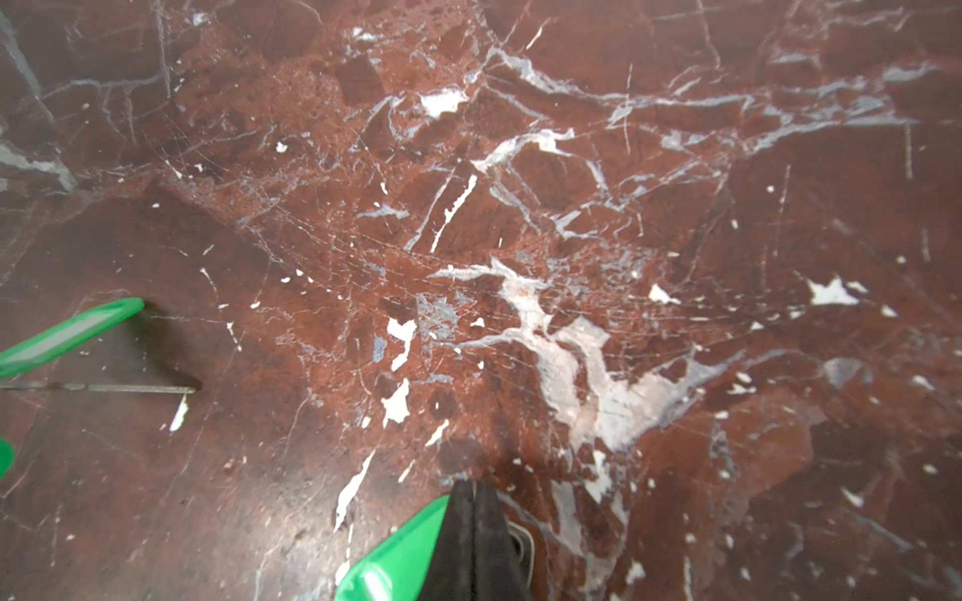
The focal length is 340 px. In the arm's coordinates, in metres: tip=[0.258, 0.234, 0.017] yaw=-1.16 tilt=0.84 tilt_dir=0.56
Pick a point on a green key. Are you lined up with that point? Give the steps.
Green key: at (387, 565)
Going straight down, the gripper lands at: (469, 491)
Gap right in the picture ~ -0.023 m
Gap up in the picture ~ -0.017 m
Picture right, in the arm's axes = (cos(yaw), sin(yaw)) = (cos(-1.16), sin(-1.16)) = (0.399, -0.917)
Picture up, in the arm's axes = (-sin(yaw), cos(yaw)) = (0.917, 0.399)
Move = gap right * picture right + gap up * picture up = -0.023 * (0.399, -0.917) + (-0.017) * (0.917, 0.399) = (-0.025, 0.014) m
Target = tip + move = (0.258, 0.234) + (-0.025, 0.014) = (0.233, 0.248) m
Length of the move = sqrt((-0.025)**2 + 0.014**2) = 0.029 m
Lined up (within 0.02 m)? 0.029 >= 0.02, so no
